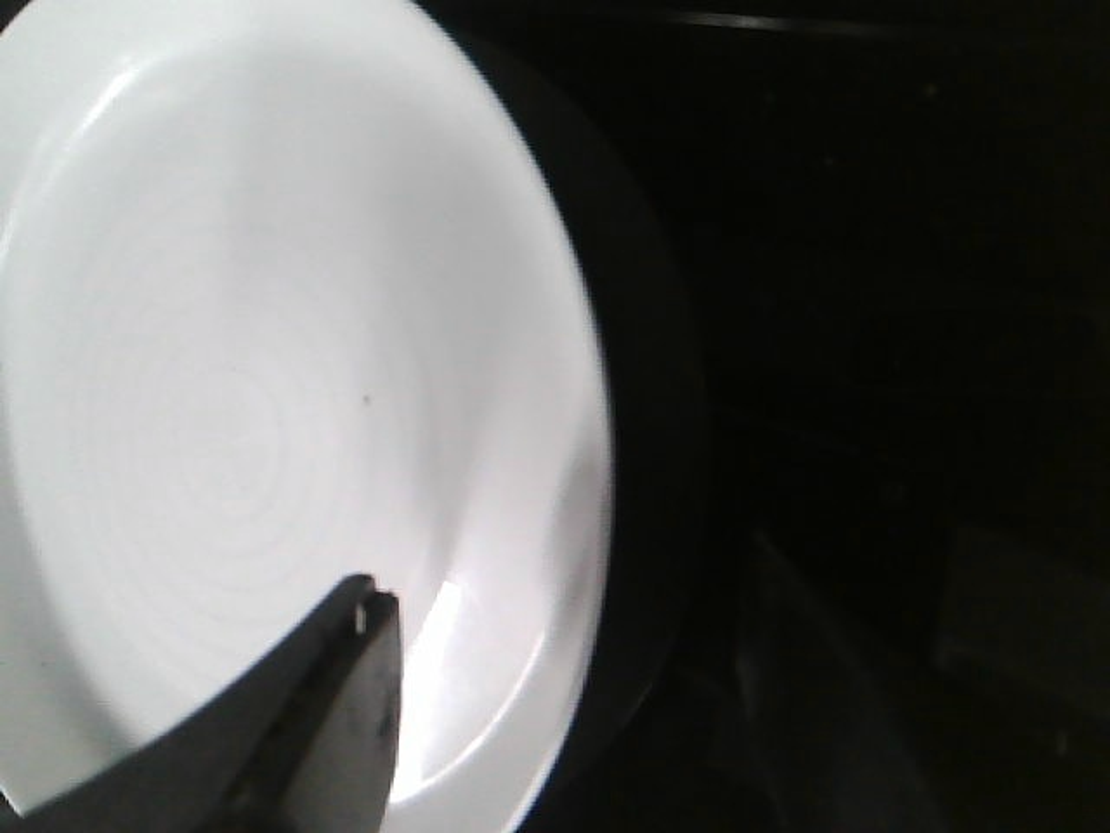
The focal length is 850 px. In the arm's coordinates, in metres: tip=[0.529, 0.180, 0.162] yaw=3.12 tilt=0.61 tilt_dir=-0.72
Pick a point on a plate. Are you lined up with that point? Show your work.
Plate: pixel (302, 354)
Spot straight below the gripper: (594, 619)
Gap right in the picture ≈ -0.064 m
Gap up in the picture ≈ 0.042 m
Picture right, in the arm's axes = (cos(yaw), sin(yaw)) = (cos(3.12), sin(3.12)) = (-1.000, 0.022)
Picture up, in the arm's axes = (-sin(yaw), cos(yaw)) = (-0.022, -1.000)
Move = gap right × picture right + gap up × picture up = -0.064 × (-1.000, 0.022) + 0.042 × (-0.022, -1.000) = (0.063, -0.043) m
Target = tip + move = (0.529, 0.180) + (0.063, -0.043) = (0.592, 0.137) m
Length of the move = √(0.063² + (-0.043)²) = 0.076 m
Lined up (within 0.02 m)? 0.076 ≥ 0.02, so no
